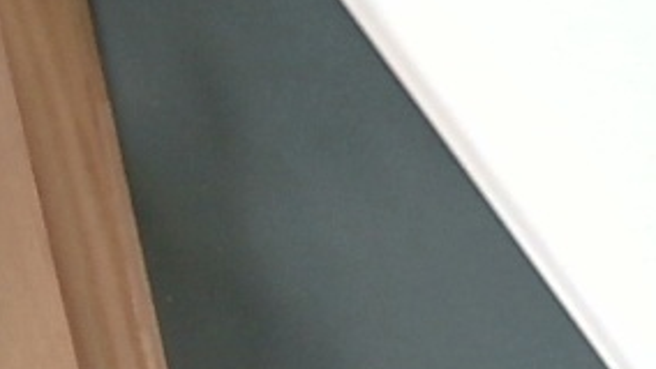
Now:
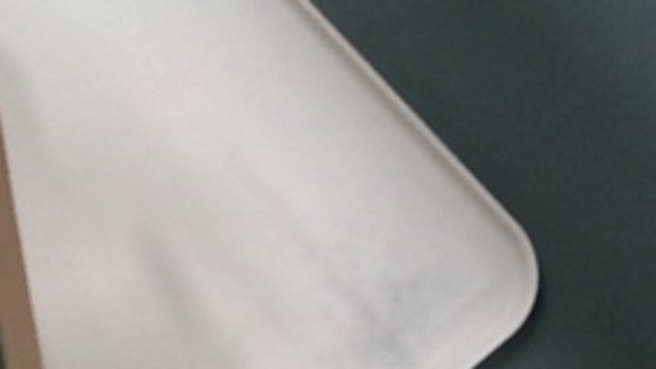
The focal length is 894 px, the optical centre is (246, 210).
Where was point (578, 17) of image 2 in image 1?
out of view
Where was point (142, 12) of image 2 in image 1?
out of view
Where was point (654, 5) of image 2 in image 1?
out of view
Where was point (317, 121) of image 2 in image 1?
out of view
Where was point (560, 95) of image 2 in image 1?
out of view
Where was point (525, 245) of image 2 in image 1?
out of view
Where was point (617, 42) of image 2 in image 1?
out of view
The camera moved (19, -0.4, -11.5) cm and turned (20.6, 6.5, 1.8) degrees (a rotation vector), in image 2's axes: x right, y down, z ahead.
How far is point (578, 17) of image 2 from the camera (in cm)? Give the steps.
In image 1: out of view, so can't triangulate
Estimated depth ≈ 40.9 cm
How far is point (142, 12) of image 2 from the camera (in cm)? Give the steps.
In image 1: out of view, so can't triangulate
Estimated depth ≈ 46.0 cm
